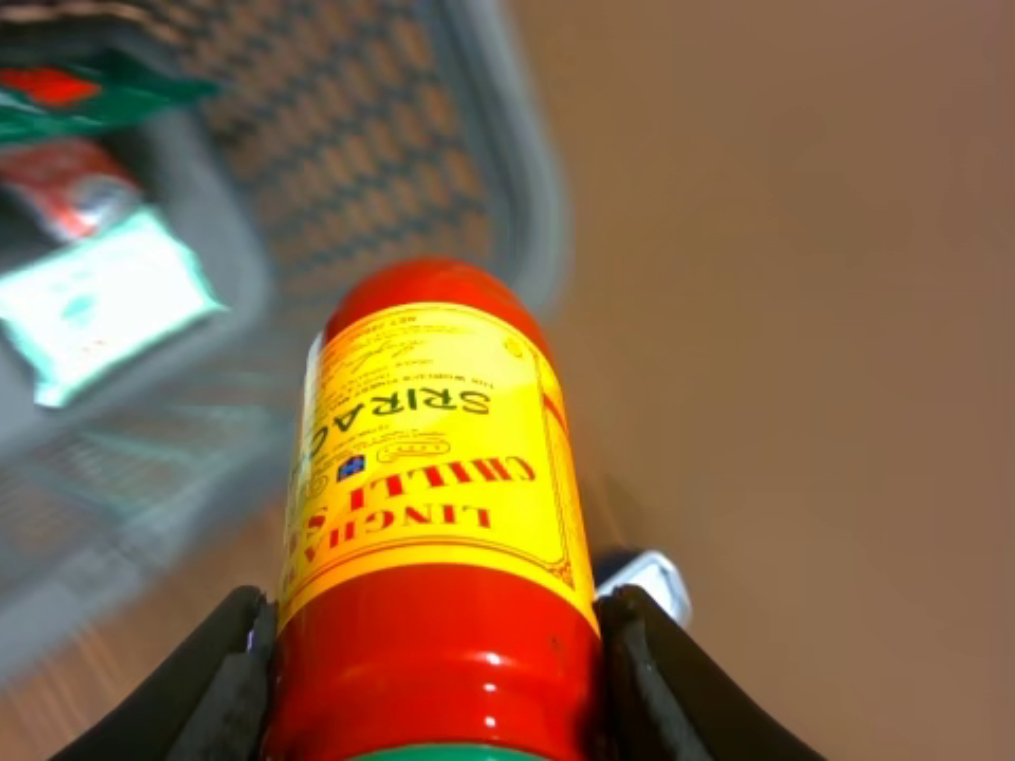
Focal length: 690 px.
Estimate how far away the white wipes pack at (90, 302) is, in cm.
40.2
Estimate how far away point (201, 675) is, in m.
0.070
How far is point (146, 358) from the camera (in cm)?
44.9
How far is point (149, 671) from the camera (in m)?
0.469
